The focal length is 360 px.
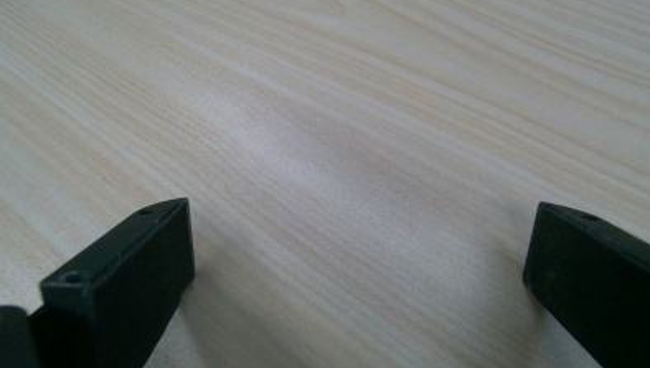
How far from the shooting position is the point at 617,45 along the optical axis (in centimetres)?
14.1

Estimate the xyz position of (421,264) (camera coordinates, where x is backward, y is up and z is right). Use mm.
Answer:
(-101, -23, 27)

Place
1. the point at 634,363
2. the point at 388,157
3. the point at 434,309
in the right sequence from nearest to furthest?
the point at 634,363 < the point at 434,309 < the point at 388,157

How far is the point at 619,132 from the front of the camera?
4.80 inches

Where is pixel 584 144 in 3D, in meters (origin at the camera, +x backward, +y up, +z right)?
(-0.120, 0.013, 0.087)

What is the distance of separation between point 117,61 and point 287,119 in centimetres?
7.2

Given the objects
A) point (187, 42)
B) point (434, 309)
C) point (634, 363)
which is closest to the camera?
point (634, 363)

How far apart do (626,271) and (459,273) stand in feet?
0.136

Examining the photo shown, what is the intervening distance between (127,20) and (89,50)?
2.0 centimetres

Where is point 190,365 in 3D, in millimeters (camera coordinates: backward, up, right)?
(-88, -45, -33)

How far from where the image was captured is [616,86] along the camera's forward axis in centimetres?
13.1

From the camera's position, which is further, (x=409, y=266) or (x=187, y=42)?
(x=187, y=42)

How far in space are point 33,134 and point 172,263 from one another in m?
0.089

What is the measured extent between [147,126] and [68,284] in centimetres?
8.3

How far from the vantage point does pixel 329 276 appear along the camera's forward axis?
99mm

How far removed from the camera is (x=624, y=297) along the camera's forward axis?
6.2 cm

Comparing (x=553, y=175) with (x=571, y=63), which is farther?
(x=571, y=63)

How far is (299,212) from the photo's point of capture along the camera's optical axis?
10.8 centimetres

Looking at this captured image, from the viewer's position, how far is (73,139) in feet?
0.391

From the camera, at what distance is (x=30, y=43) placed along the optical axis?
14.0 cm

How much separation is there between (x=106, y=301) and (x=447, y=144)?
0.104m

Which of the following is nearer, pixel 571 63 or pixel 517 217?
pixel 517 217

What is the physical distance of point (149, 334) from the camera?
65mm
